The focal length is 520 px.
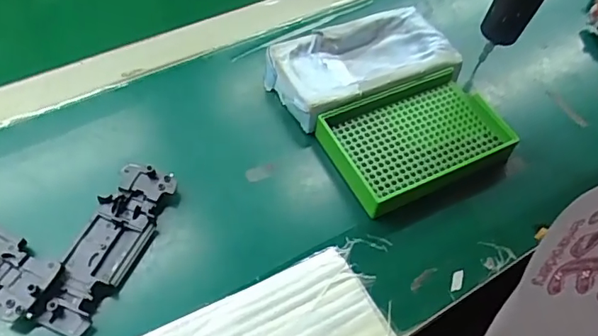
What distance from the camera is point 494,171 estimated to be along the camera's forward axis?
422 mm

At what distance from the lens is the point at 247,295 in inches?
13.75

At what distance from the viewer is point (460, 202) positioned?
1.338 ft

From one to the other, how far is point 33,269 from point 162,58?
0.762 feet

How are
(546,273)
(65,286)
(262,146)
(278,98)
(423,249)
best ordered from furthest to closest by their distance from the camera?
(262,146), (278,98), (423,249), (65,286), (546,273)

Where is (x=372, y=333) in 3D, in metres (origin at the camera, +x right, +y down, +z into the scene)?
(0.048, 0.109, 0.343)

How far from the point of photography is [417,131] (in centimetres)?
42.8

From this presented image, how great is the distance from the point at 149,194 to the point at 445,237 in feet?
0.726

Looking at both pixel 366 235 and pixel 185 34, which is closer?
pixel 366 235

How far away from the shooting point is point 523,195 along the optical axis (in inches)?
16.55

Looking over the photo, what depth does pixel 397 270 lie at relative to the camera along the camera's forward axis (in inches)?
14.56

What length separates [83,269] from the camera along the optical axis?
347 mm

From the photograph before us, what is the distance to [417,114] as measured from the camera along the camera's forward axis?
0.440 meters

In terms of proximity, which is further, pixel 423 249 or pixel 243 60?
pixel 243 60

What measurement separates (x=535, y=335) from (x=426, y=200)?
192 millimetres

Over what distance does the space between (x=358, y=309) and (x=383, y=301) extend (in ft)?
0.065

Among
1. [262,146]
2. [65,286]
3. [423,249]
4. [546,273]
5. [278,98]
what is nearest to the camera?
[546,273]

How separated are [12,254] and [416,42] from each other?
14.34 inches

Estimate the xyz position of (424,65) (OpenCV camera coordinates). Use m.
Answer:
(0.108, -0.089, 0.451)

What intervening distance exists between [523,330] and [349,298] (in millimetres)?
145

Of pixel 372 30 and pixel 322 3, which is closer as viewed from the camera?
pixel 372 30

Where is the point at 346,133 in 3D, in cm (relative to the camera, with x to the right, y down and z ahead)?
(3.9, -2.8, 42.0)

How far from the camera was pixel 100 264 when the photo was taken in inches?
13.85
